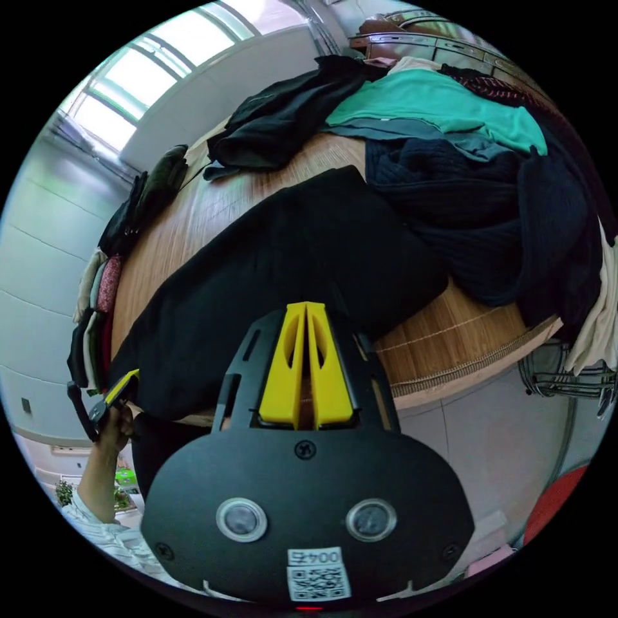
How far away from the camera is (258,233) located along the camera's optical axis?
0.27 metres

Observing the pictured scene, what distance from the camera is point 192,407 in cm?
23.9

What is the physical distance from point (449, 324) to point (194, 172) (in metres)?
1.09

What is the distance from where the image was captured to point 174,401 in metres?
0.24

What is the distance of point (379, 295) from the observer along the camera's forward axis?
169 millimetres

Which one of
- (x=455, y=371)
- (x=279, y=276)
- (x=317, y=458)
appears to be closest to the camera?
(x=317, y=458)

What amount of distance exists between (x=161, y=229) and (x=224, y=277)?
64.3cm

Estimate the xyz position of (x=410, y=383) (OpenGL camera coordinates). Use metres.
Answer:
(0.110, -0.079, -0.169)

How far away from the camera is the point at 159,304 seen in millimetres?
339

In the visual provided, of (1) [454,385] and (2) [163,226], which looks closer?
(1) [454,385]

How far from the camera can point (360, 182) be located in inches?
8.19

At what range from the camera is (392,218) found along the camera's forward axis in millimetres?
178

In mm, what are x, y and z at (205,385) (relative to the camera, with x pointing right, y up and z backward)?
(-155, -108, -225)

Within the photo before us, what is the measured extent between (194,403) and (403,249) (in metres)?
0.36

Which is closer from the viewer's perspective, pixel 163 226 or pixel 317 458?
pixel 317 458

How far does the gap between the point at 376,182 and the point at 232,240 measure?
0.833ft

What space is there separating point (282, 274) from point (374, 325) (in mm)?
134

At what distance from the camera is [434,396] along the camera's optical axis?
0.611 ft

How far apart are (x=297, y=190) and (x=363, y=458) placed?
309 mm

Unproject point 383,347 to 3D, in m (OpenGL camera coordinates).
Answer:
(0.084, -0.040, -0.190)

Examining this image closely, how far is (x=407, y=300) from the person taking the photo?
0.16 m

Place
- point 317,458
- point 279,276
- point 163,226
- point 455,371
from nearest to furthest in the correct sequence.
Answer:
point 317,458 < point 455,371 < point 279,276 < point 163,226
